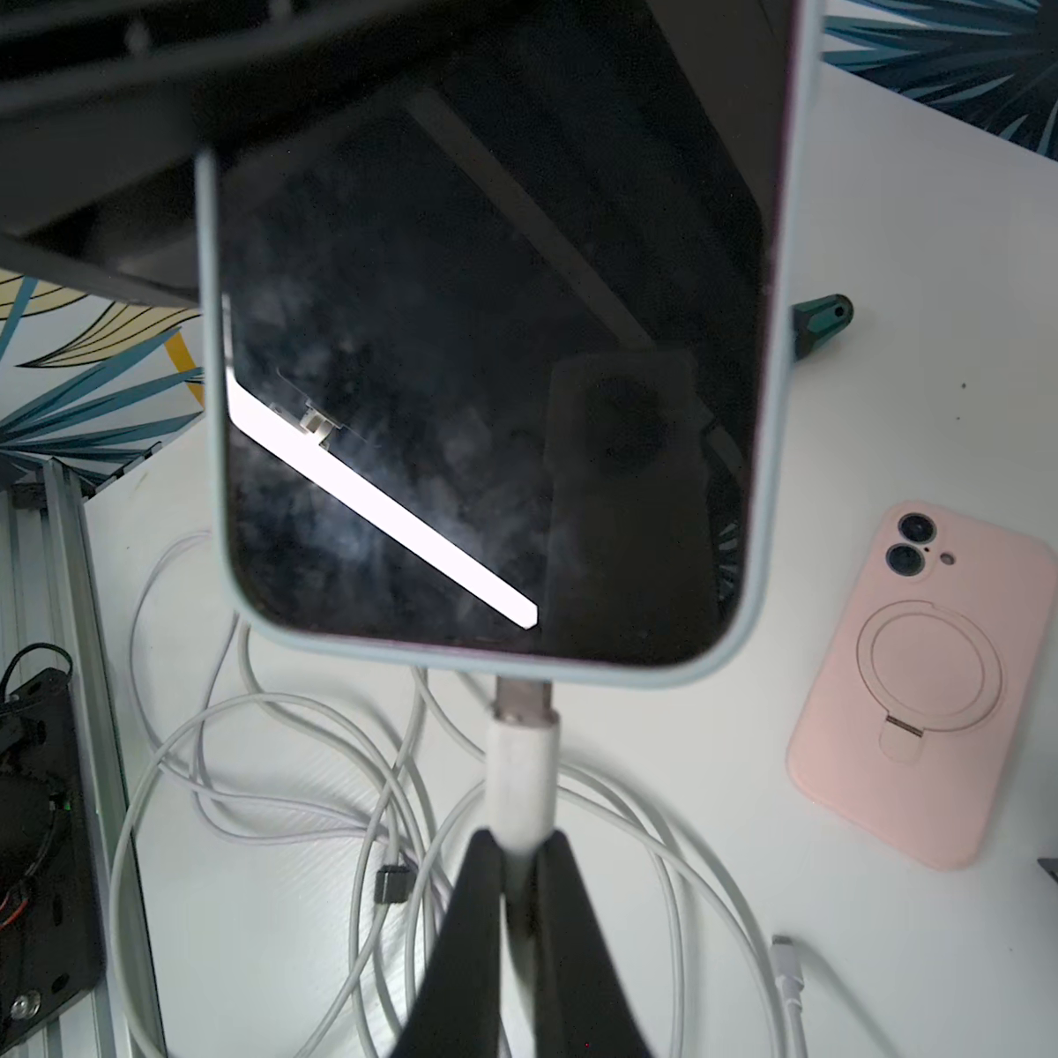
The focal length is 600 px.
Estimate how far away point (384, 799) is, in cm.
32.1
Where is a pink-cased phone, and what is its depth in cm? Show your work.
Location: (927, 685)
Edges: (872, 832), (976, 519)
Apparent size = √((976 − 872)² + (832 − 519)²) = 330 px
True size ≈ 15.4 cm
Depth = focal length × true size ÷ apparent size = 600 × 15.4 ÷ 330 = 28.0 cm
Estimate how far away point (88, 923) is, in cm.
33.7
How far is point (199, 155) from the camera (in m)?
0.07
